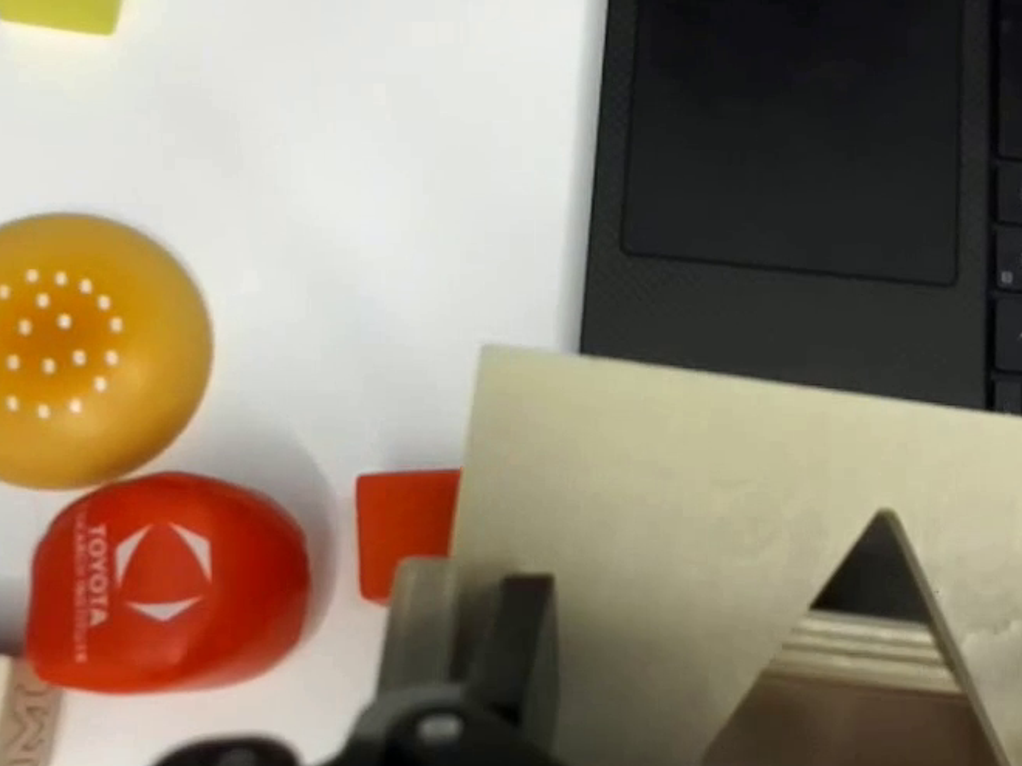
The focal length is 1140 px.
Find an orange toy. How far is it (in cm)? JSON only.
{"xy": [58, 327], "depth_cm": 27.0}
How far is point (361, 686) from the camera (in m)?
0.280
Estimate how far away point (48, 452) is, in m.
0.270
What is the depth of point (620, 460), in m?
0.166
